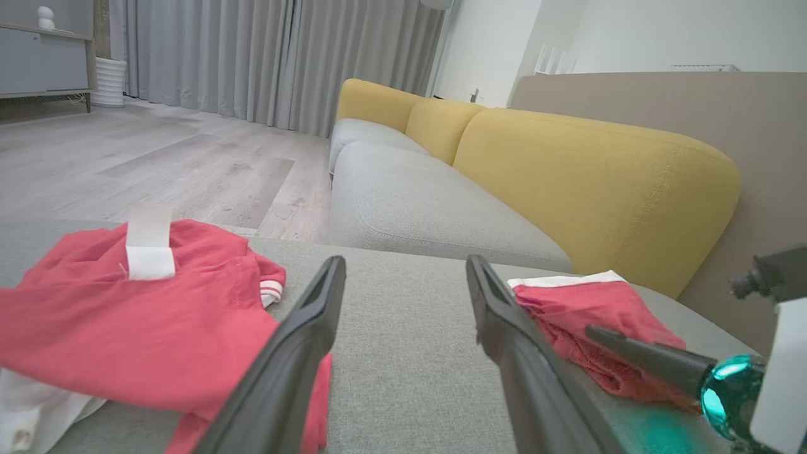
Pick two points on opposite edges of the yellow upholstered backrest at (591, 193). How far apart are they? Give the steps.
Real size ≈ 109.2 cm
Opposite edges: (455, 158), (723, 228)
Size in the image = √((723 - 455)² + (228 - 158)²) = 277 px
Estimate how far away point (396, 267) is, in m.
0.40
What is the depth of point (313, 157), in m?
2.41
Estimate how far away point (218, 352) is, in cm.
16.8
